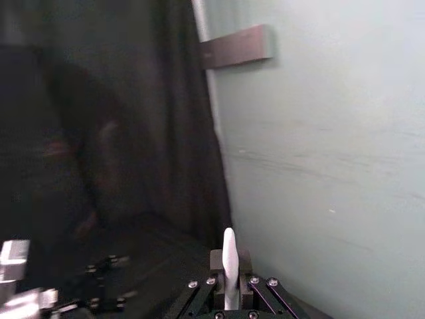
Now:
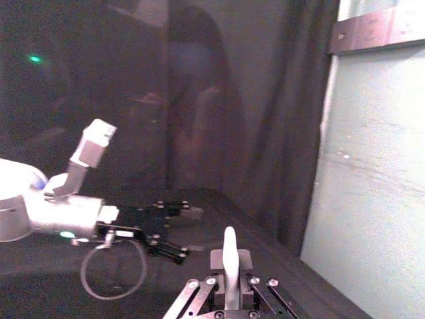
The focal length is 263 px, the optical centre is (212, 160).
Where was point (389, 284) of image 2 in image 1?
[297, 240]
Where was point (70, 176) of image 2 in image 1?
[1, 291]
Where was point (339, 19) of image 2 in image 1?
[201, 41]
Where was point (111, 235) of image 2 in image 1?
[56, 314]
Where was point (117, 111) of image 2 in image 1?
[24, 179]
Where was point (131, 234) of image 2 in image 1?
[73, 306]
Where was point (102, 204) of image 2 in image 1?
[39, 291]
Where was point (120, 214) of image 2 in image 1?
[59, 293]
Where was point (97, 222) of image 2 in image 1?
[40, 310]
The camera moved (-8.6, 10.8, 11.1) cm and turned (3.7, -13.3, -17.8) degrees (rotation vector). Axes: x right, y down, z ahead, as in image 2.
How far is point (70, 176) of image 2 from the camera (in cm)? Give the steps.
Match in image 1: (1, 291)
Lens distortion: small
Without the rotation = (1, 291) rotated by (-3.7, 13.3, 17.8) degrees = (56, 237)
Parallax in y = 237 - 176 = 61 px
Pixels from centre = 237 - 160 = 77 px
Depth = (focal length · move down - pixels from centre · move ahead) / parallax = (263 · 10.8 - 77 · 11.1) / 61 = (2840.4 - 854.7) / 61 = 1985.7 / 61 = 32.6 cm
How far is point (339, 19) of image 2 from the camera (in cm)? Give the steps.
Match in image 1: (201, 41)
Lens distortion: small
Without the rotation = (201, 41) rotated by (-3.7, 13.3, 17.8) degrees = (296, 69)
Parallax in y = 69 - 19 = 50 px
Pixels from centre = 69 - 160 = -91 px
Depth = (focal length · move down - pixels from centre · move ahead) / parallax = (263 · 10.8 - (-91) · 11.1) / 50 = (2840.4 - (-1010.1)) / 50 = 3850.5 / 50 = 77.0 cm
